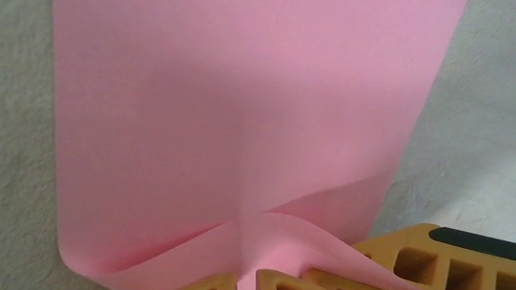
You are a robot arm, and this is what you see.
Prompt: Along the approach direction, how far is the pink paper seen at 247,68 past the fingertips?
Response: 0.5cm

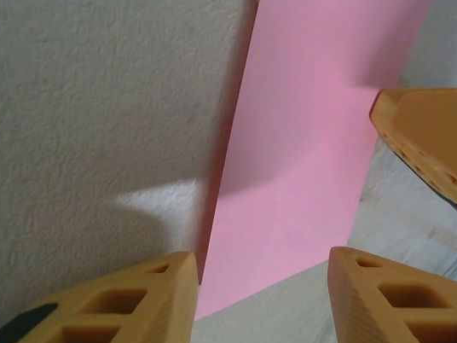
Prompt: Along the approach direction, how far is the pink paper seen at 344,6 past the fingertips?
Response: 5.0cm

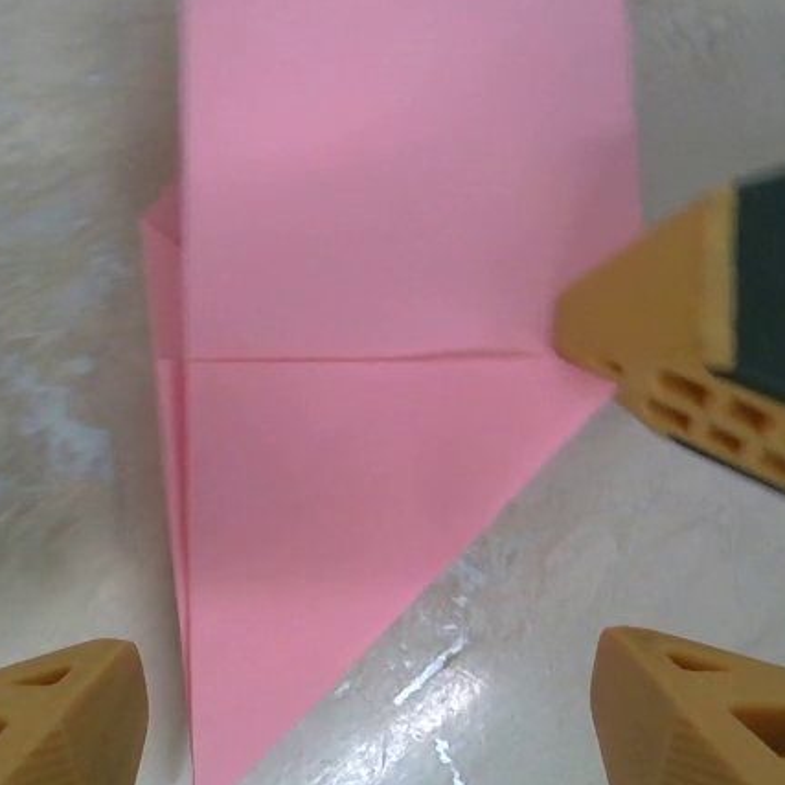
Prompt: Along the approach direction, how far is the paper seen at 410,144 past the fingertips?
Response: 9.0cm

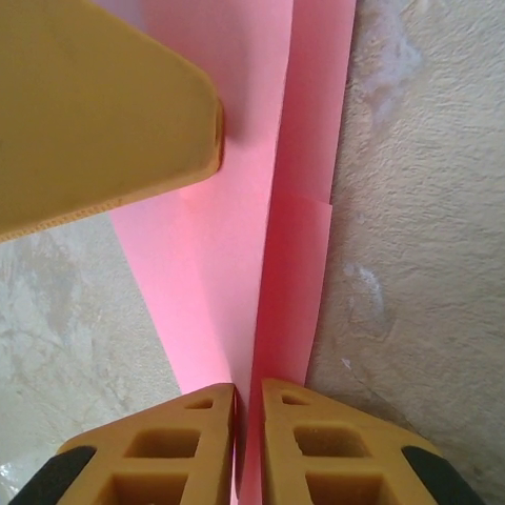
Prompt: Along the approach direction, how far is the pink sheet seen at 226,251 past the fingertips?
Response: 1.6cm

